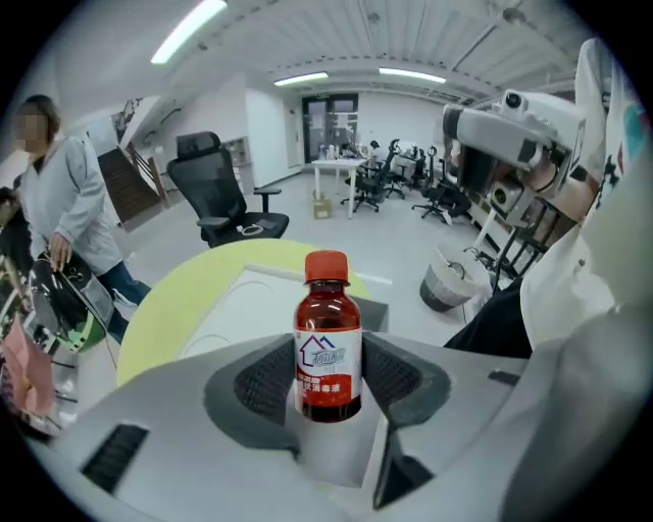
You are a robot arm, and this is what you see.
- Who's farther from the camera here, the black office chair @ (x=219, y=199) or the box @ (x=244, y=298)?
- the black office chair
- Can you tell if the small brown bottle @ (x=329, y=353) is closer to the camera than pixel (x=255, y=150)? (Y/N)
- Y
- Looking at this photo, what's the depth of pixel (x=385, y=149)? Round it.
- 12 feet
